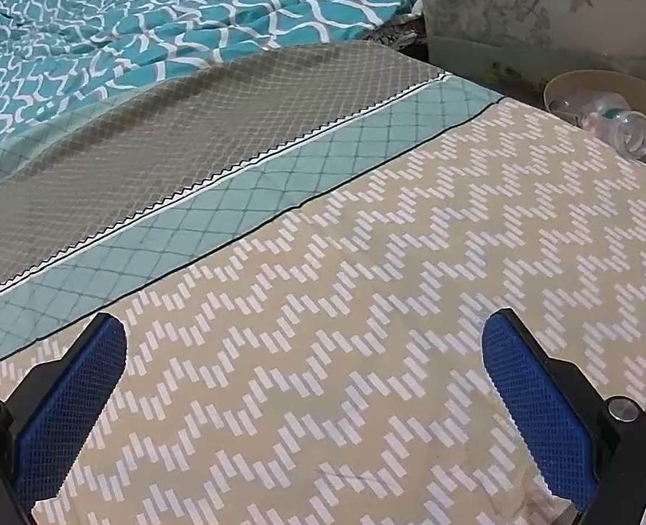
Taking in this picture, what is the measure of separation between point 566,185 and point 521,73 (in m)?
0.348

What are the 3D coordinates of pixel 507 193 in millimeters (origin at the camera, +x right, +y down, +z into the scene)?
(145, -51, 326)

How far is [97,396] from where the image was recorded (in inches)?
3.69

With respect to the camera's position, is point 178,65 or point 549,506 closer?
point 549,506

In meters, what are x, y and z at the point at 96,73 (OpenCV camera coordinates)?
(-0.441, -0.353, 0.728)

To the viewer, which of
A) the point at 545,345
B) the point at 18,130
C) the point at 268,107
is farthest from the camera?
the point at 18,130

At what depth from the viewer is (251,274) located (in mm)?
303

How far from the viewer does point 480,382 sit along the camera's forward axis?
22.8 centimetres

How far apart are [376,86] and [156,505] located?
458mm

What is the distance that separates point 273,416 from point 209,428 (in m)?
0.036

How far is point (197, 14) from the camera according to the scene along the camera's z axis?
80.9 centimetres

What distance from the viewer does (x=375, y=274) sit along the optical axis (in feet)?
0.951

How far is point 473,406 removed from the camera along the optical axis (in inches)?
8.63

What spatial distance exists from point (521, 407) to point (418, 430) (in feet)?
0.432

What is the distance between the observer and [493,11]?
0.537 meters

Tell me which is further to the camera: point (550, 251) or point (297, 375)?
point (550, 251)

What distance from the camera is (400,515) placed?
187 mm

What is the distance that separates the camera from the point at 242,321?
27.7 centimetres

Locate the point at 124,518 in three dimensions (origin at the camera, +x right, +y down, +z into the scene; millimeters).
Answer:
(-101, 140, 192)

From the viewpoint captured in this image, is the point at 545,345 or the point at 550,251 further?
the point at 550,251

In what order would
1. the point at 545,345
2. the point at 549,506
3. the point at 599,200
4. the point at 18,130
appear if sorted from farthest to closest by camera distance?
the point at 18,130 > the point at 599,200 > the point at 545,345 > the point at 549,506

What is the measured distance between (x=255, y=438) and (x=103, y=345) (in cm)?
14.4

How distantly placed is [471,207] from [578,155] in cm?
12.6
